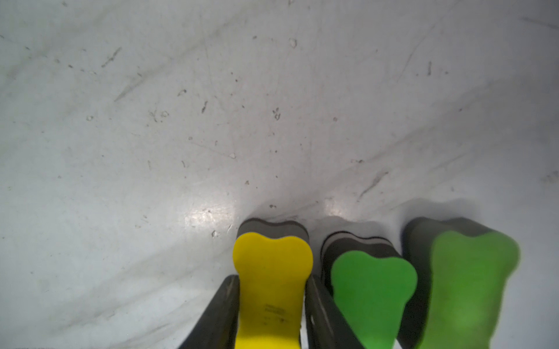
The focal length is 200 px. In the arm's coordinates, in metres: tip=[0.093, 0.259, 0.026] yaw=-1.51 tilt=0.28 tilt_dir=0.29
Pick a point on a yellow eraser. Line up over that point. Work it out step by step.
Yellow eraser: at (272, 262)
Where the gripper would land: (273, 286)
Error right in the picture ~ 0.000 m
Error up in the picture ~ 0.016 m
Picture right, in the arm's axes = (cos(yaw), sin(yaw)) = (cos(-1.51), sin(-1.51)) = (0.061, -0.998)
Picture up, in the arm's axes = (-sin(yaw), cos(yaw)) = (0.998, 0.061)
Move = error right * picture right + error up * picture up = 0.000 * (0.061, -0.998) + 0.016 * (0.998, 0.061) = (0.016, 0.001) m
Goal = tip + move = (0.093, 0.259) + (0.016, 0.001) = (0.109, 0.260) m
Length of the move = sqrt(0.016**2 + 0.001**2) = 0.016 m
Lined up already (within 0.02 m)? 0.016 < 0.02, so yes
